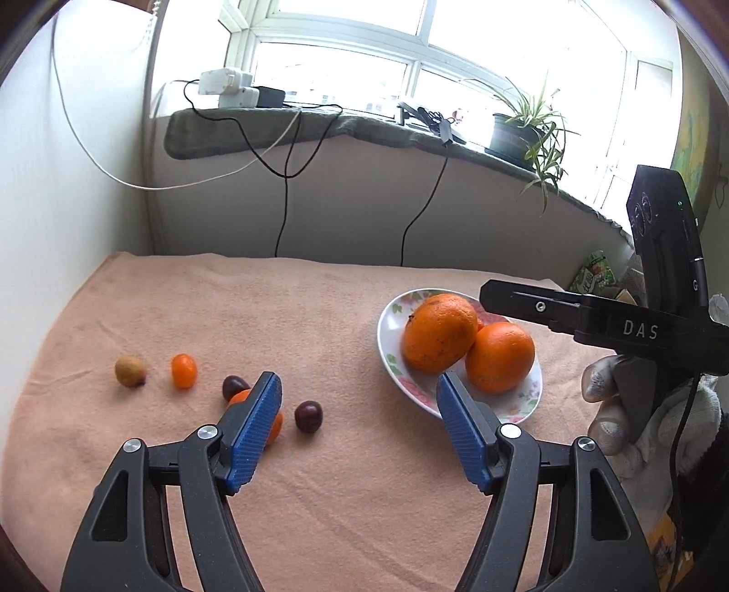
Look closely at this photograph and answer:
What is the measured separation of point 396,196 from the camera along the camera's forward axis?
47.4cm

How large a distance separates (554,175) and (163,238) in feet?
2.451

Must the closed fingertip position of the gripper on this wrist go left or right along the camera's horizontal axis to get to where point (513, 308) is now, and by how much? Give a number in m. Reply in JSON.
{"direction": "right", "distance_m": 0.081}

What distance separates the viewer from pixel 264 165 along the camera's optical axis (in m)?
0.392

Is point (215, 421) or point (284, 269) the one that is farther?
point (284, 269)

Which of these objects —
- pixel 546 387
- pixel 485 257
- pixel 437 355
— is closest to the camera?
pixel 437 355

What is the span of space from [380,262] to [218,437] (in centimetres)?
50.5

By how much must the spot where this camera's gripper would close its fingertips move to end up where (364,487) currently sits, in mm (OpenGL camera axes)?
(4, -92, -33)

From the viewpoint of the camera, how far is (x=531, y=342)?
22.6 centimetres

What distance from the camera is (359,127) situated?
1.283 feet

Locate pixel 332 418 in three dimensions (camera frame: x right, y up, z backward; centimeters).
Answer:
(-2.1, -9.0, -20.6)

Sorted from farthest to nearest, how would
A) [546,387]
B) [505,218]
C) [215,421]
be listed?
[505,218], [546,387], [215,421]

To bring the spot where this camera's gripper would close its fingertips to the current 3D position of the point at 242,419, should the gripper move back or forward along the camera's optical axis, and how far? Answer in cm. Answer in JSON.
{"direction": "back", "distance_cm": 5.1}

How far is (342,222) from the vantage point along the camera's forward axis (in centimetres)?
48.6

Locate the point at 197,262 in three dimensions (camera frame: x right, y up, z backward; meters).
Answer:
(-0.209, 0.052, -0.318)

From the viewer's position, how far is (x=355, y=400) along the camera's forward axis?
0.730ft

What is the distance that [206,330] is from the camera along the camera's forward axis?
9.60 inches

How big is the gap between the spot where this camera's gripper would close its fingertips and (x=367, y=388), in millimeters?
112

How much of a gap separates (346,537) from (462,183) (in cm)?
55.8

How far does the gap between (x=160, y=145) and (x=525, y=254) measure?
0.841 meters

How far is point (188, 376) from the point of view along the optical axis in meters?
0.189

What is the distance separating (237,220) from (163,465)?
0.458 meters

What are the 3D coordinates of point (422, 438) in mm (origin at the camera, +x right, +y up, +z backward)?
(50, -108, -201)

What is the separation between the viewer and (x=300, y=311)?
0.957ft

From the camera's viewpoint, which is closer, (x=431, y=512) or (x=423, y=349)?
(x=431, y=512)

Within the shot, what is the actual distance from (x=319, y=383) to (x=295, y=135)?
37.0 cm
